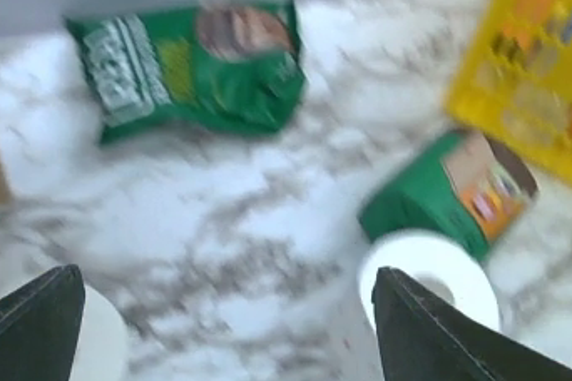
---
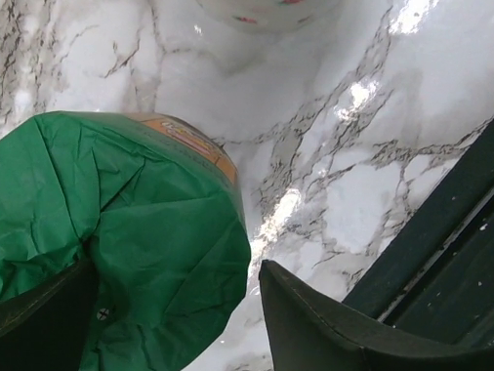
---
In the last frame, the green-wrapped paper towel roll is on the left.
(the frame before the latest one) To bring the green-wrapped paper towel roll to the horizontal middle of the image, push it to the left.
